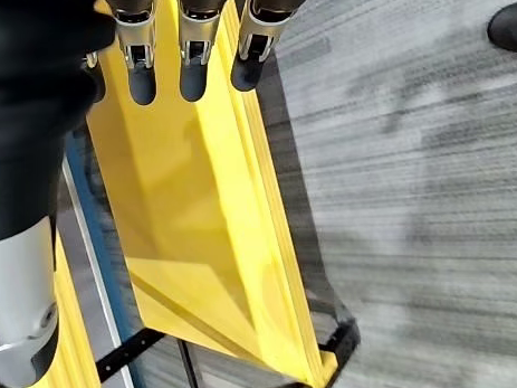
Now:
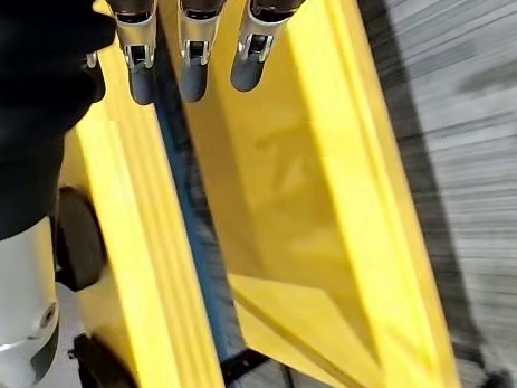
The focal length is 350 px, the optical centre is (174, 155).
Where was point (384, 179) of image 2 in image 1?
[255, 162]
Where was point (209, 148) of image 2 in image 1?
[103, 133]
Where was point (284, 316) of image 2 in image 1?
[175, 293]
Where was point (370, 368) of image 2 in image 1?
[246, 331]
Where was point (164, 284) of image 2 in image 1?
hidden
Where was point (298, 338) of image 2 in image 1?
[188, 311]
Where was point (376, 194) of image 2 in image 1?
[249, 175]
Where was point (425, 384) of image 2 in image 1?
[289, 339]
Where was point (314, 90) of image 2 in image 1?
hidden
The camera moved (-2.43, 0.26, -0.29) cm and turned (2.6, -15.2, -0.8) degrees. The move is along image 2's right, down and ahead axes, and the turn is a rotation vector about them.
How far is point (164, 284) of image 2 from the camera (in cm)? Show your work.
Match in image 1: hidden, so can't triangulate
Depth by eye ~ 22.5 cm
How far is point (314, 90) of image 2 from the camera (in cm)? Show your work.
Match in image 1: hidden, so can't triangulate
Depth by eye ~ 44.3 cm
